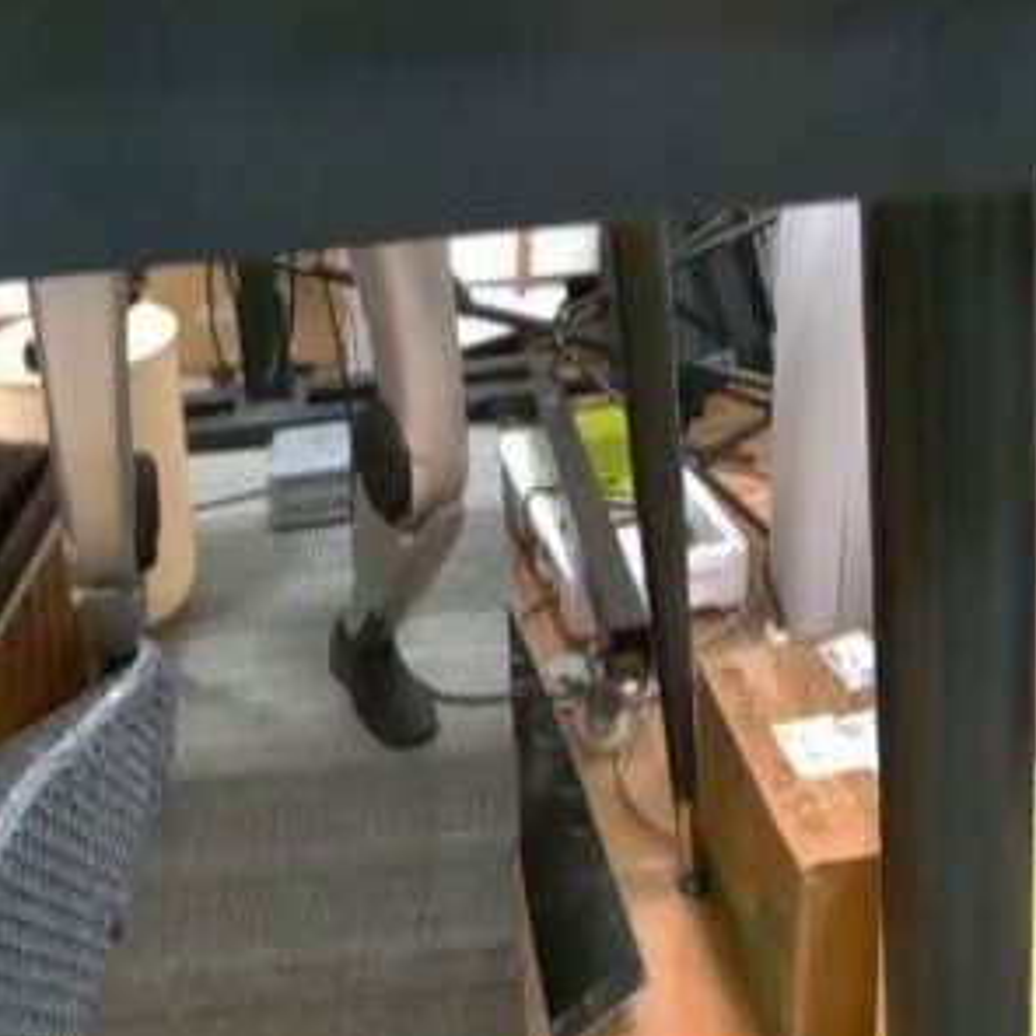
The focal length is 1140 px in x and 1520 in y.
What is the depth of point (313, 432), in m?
1.762
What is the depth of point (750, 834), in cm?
109.6
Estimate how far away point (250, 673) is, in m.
1.419
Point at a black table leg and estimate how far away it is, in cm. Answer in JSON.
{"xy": [953, 267], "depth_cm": 27.7}
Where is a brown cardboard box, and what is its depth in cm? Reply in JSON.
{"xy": [789, 845], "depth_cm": 99.6}
